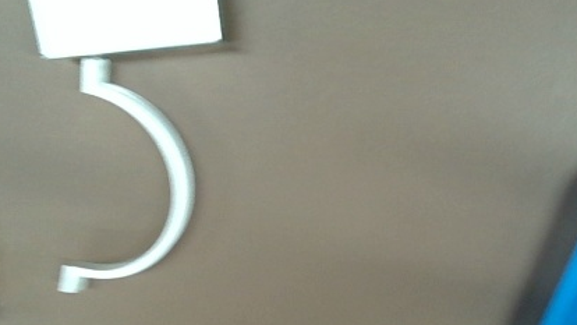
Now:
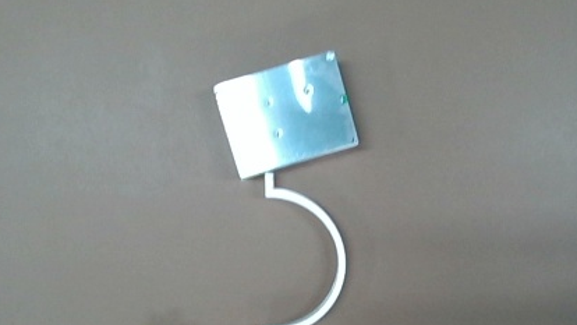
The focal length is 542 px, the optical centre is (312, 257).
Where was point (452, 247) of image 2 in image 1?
[336, 211]
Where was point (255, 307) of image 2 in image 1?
[69, 236]
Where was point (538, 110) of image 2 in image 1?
[492, 47]
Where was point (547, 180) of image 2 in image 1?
[481, 149]
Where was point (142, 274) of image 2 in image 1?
out of view
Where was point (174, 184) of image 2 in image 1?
out of view
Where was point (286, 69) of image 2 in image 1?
out of view
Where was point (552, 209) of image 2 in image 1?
[479, 190]
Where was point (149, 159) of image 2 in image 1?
out of view
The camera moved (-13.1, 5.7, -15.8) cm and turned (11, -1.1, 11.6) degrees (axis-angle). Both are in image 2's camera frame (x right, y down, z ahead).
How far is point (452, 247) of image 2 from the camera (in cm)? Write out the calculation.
Match in image 1: (336, 211)
Lens distortion: small
Corrected for the turn = (336, 211) rotated by (-11, 1.1, -11.6) degrees = (347, 310)
Parallax in x = 347 - 452 = -105 px
Pixels from centre = 347 - 312 = 35 px
Depth = (focal length * move right - pixels from centre * move ahead) / parallax = (542 * (-13.1) - 35 * (-15.8)) / (-105) = (-7100.2 - (-553)) / (-105) = -6547.2 / (-105) = 62.4 cm
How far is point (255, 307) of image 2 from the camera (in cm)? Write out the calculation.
Match in image 1: (69, 236)
Lens distortion: small
Corrected for the turn = (69, 236) rotated by (-11, 1.1, -11.6) degrees = (88, 389)
Parallax in x = 88 - 255 = -167 px
Pixels from centre = 88 - 312 = -224 px
Depth = (focal length * move right - pixels from centre * move ahead) / parallax = (542 * (-13.1) - (-224) * (-15.8)) / (-167) = (-7100.2 - 3539.2) / (-167) = -10639.4 / (-167) = 63.7 cm
